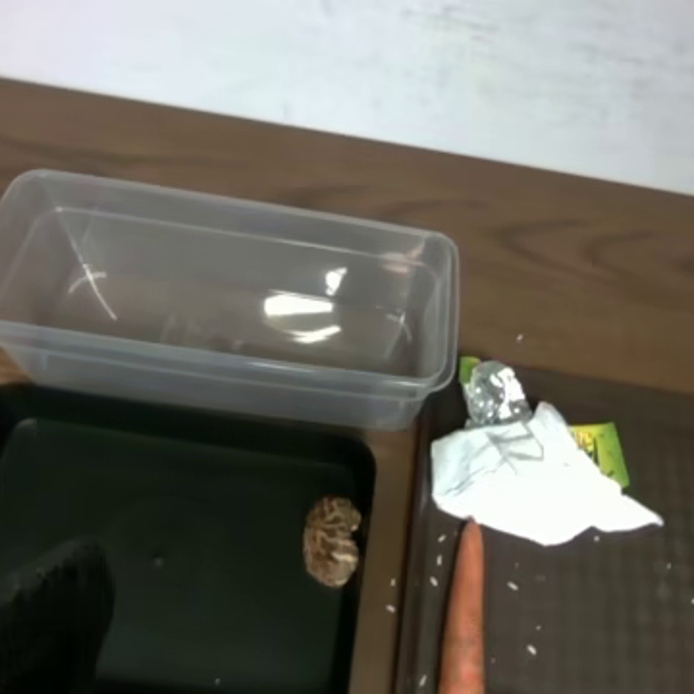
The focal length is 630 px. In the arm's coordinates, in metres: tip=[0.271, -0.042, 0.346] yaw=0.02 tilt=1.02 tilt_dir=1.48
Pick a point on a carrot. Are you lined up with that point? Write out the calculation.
Carrot: at (465, 619)
Going straight down, the gripper lands at: (302, 688)
Error right in the picture ≈ 0.099 m
Error up in the picture ≈ 0.041 m
Picture right, in the arm's axes = (cos(yaw), sin(yaw)) = (cos(0.02), sin(0.02)) = (1.000, 0.020)
Picture up, in the arm's axes = (-sin(yaw), cos(yaw)) = (-0.020, 1.000)
Move = error right × picture right + error up × picture up = 0.099 × (1.000, 0.020) + 0.041 × (-0.020, 1.000) = (0.098, 0.043) m
Goal = tip + move = (0.271, -0.042) + (0.098, 0.043) = (0.369, 0.001) m
Length of the move = √(0.098² + 0.043²) = 0.107 m
Lined up (within 0.02 m)? 0.107 ≥ 0.02, so no
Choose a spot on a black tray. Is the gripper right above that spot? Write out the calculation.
Black tray: at (186, 484)
Going straight down, the gripper lands at: (302, 688)
Error right in the picture ≈ -0.095 m
Error up in the picture ≈ 0.126 m
Picture right, in the arm's axes = (cos(yaw), sin(yaw)) = (cos(0.02), sin(0.02)) = (1.000, 0.020)
Picture up, in the arm's axes = (-sin(yaw), cos(yaw)) = (-0.020, 1.000)
Move = error right × picture right + error up × picture up = -0.095 × (1.000, 0.020) + 0.126 × (-0.020, 1.000) = (-0.098, 0.124) m
Goal = tip + move = (0.271, -0.042) + (-0.098, 0.124) = (0.173, 0.082) m
Length of the move = √((-0.098)² + 0.124²) = 0.158 m
Lined up (within 0.02 m)? 0.158 ≥ 0.02, so no
